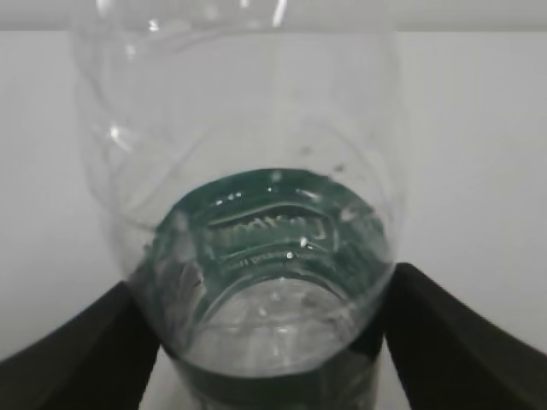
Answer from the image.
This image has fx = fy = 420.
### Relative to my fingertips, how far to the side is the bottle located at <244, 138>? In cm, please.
Left: 1.5 cm.

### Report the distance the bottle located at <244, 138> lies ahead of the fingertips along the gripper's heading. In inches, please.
7.0 in.

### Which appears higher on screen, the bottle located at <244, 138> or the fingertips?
The bottle located at <244, 138>.

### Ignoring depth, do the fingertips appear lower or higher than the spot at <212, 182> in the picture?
Lower.

